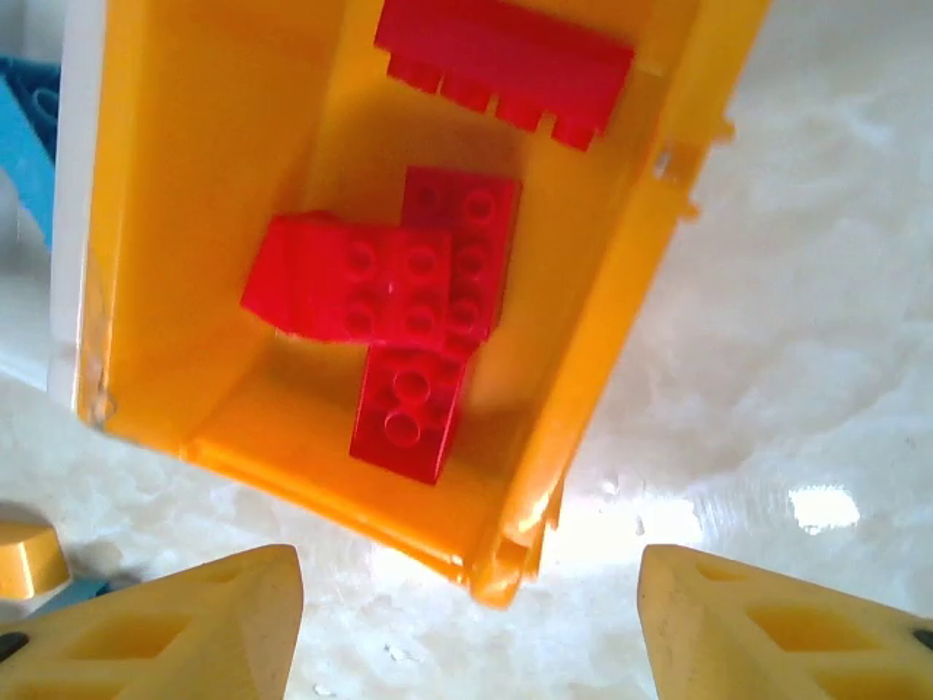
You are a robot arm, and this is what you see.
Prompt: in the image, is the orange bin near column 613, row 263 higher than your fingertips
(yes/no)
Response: yes

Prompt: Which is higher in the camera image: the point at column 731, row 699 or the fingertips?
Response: the fingertips

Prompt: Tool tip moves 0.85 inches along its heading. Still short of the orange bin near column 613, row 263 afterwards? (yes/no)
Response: yes

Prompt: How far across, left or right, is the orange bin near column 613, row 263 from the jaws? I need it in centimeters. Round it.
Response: right: 3 centimeters

